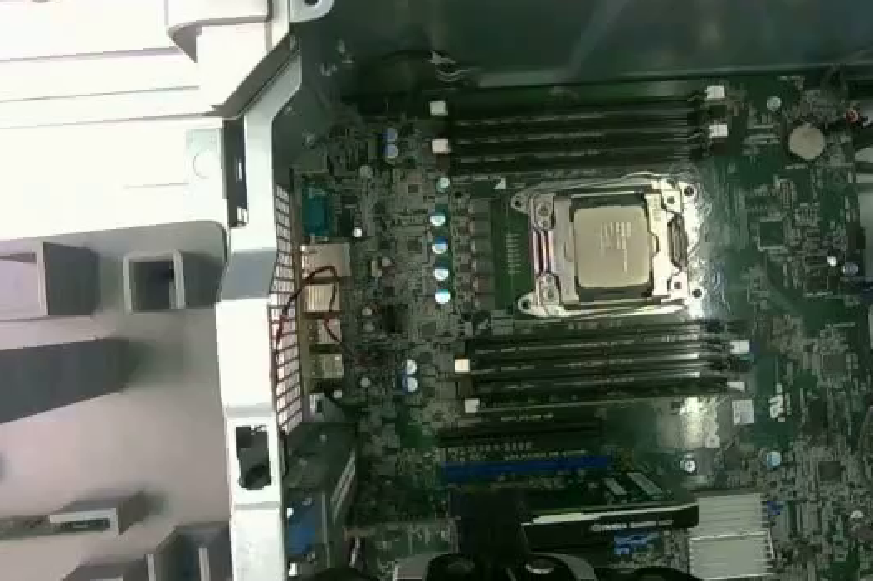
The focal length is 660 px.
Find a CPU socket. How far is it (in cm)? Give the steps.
Pixel: (608, 238)
Edge pixels: (534, 249), (688, 242)
Size in the image = √((688 - 534)² + (249 - 242)²) = 154 px
Actual size ≈ 8.4 cm
Depth = focal length · actual size / size in the image = 660 · 8.4 / 154 = 36.0 cm
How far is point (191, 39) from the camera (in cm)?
22.0
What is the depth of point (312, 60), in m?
0.248
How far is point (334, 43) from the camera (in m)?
0.281
